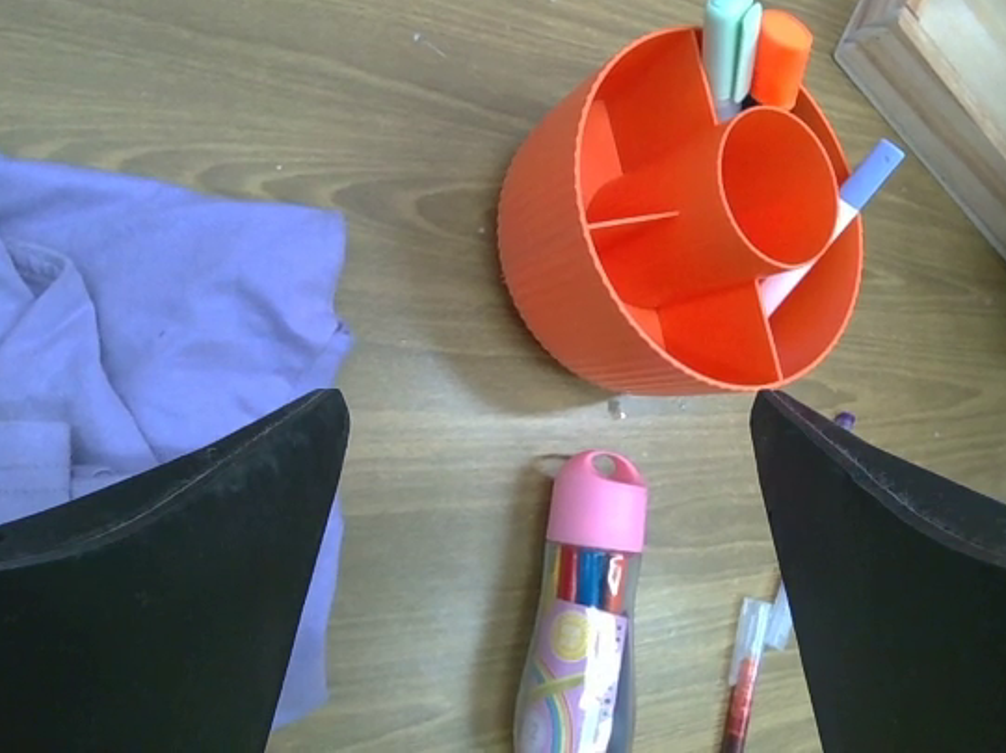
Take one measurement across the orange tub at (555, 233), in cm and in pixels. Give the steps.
Actual span: about 16.3 cm
Opposite edges: (541, 344), (828, 124)
Apparent span = sqrt((828 - 541)^2 + (344 - 124)^2) = 362 px
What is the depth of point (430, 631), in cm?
30.0
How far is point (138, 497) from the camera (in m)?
0.090
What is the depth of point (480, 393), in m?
0.327
